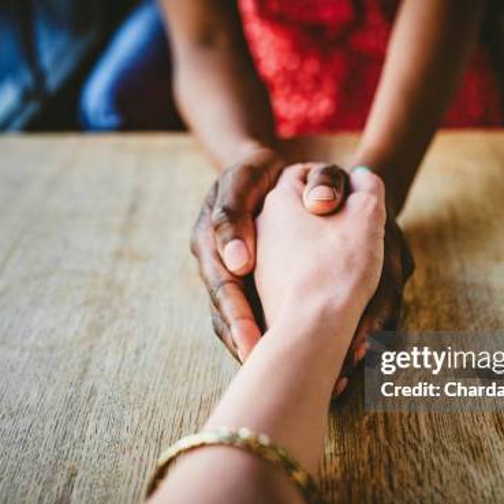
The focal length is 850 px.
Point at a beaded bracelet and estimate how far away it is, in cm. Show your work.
Pixel: (264, 454)
Edge pixels: (182, 439), (323, 501)
Size in pixels = √((323 - 182)² + (501 - 439)²) = 154 px
Real size ≈ 6.5 cm
Distance = focal length · real size / size in pixels = 850 · 6.5 / 154 = 35.9 cm
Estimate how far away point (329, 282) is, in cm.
44.2
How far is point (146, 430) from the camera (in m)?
0.407
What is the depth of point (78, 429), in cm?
40.8
